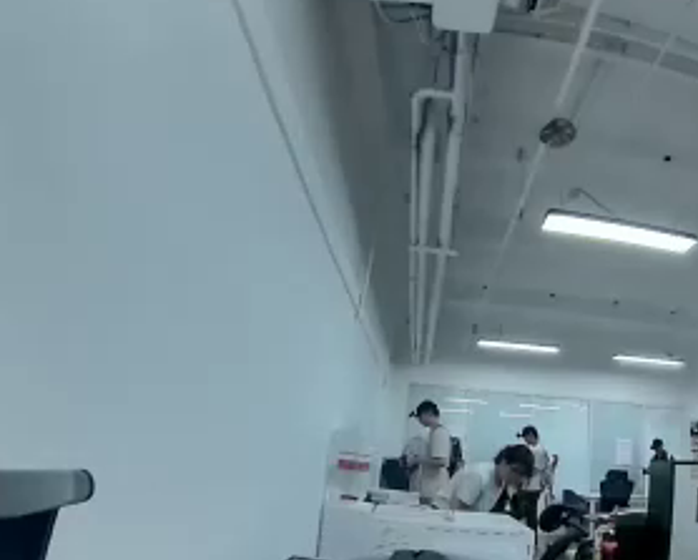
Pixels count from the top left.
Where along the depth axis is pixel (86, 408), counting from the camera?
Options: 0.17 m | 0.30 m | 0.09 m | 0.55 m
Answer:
0.55 m
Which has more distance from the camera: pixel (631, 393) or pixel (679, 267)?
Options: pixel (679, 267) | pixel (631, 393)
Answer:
pixel (631, 393)
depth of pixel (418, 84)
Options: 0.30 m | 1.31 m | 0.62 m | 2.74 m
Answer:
2.74 m
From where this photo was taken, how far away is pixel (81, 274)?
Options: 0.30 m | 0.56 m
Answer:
0.56 m
